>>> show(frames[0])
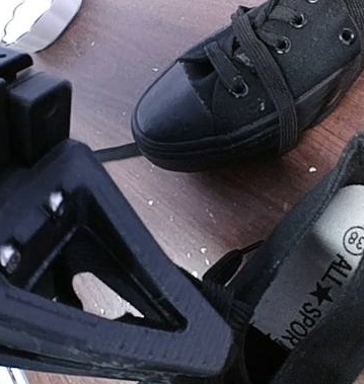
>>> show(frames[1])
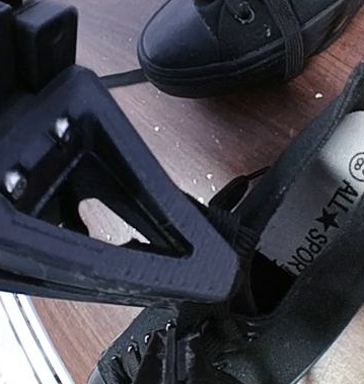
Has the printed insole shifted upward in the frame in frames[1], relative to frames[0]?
yes

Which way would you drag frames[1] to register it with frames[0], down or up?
down

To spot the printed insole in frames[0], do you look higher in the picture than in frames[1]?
no

